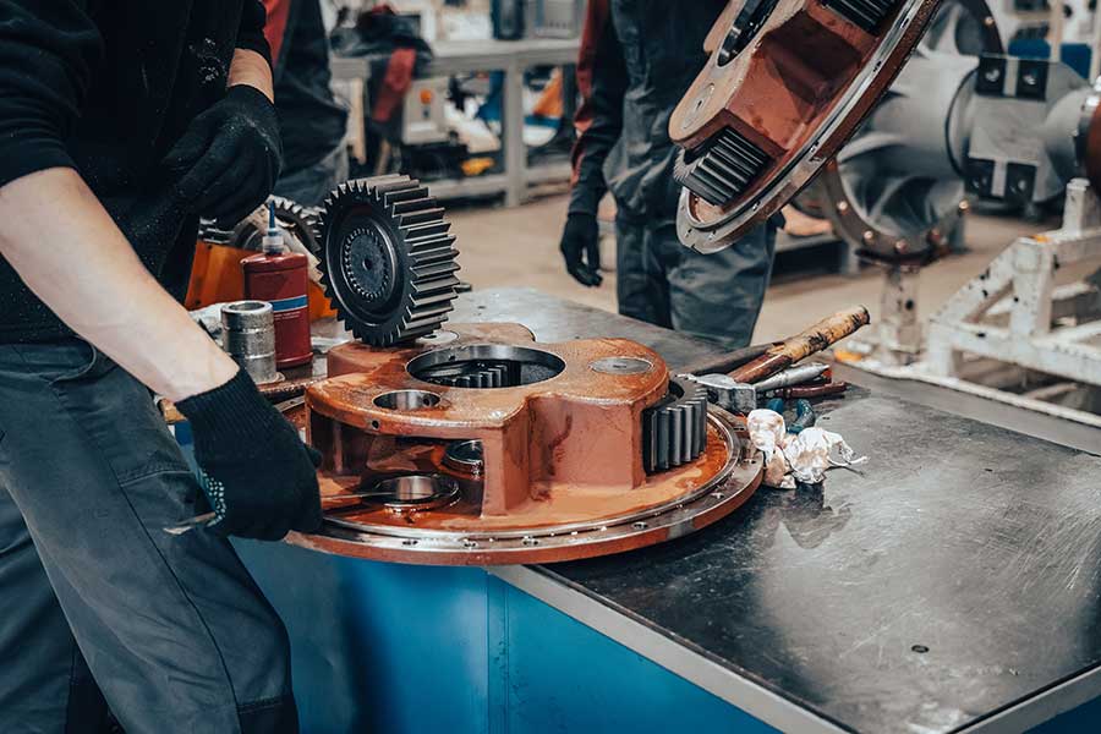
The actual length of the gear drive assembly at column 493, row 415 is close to 0.59 meters.
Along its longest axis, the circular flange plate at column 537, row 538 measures 0.58 meters.
